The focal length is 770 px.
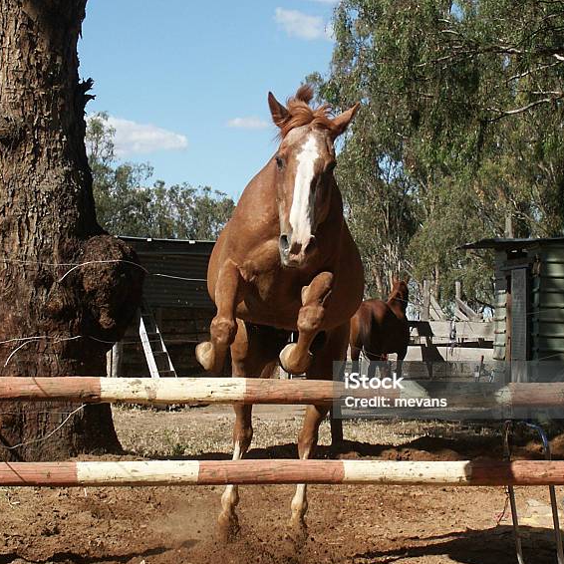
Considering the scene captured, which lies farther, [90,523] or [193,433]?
[193,433]

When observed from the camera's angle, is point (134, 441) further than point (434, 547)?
Yes

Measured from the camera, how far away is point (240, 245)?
540 centimetres

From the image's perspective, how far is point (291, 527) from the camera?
588 centimetres

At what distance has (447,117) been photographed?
50.7 ft

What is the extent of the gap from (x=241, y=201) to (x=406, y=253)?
40.3 m

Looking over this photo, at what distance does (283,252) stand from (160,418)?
972 cm

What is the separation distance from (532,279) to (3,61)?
36.6 ft

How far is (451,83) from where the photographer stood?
50.0 feet

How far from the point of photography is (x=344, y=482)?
422 centimetres

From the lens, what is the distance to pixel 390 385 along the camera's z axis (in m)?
4.77

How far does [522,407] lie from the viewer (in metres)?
4.59

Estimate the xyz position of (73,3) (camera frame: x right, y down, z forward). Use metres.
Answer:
(-2.21, -2.95, 8.15)

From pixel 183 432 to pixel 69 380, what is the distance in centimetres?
746

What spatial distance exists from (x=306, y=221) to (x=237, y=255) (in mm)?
901

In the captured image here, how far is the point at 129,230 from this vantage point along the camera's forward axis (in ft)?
179

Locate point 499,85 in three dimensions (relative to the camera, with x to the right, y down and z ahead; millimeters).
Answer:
(4464, -4035, 15829)

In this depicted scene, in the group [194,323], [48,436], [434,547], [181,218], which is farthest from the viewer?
[181,218]

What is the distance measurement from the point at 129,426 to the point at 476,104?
9.30 metres

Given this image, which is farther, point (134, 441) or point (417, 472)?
point (134, 441)

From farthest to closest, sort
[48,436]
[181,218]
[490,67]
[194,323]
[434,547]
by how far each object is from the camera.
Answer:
[181,218]
[194,323]
[490,67]
[48,436]
[434,547]

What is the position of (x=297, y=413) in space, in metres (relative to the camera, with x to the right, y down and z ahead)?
(0.30, 2.57, 15.08)

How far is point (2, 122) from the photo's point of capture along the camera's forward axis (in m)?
7.67
